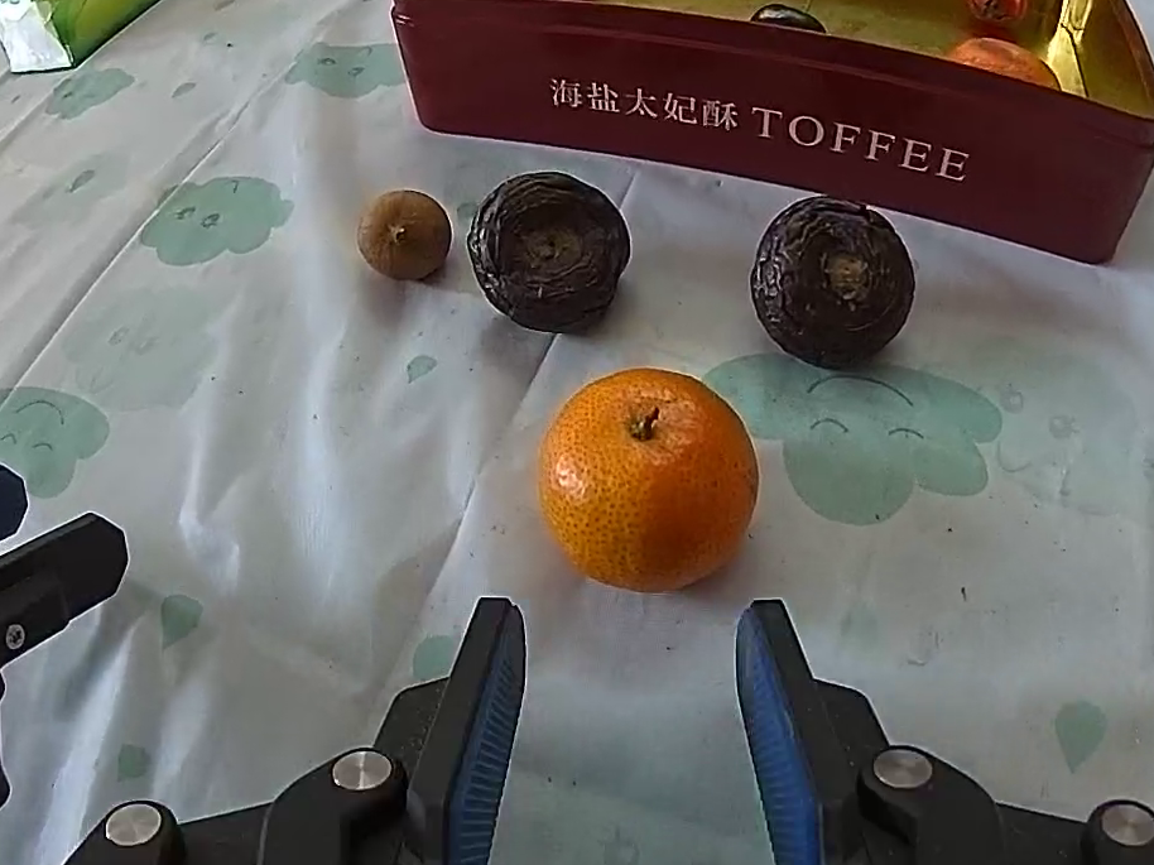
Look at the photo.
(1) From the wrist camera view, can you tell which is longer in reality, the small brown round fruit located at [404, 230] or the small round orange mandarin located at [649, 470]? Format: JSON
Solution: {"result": "small round orange mandarin"}
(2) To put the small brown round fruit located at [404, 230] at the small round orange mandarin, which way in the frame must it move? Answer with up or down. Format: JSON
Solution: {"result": "down"}
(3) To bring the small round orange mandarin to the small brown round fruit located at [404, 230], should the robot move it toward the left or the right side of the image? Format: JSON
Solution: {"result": "left"}
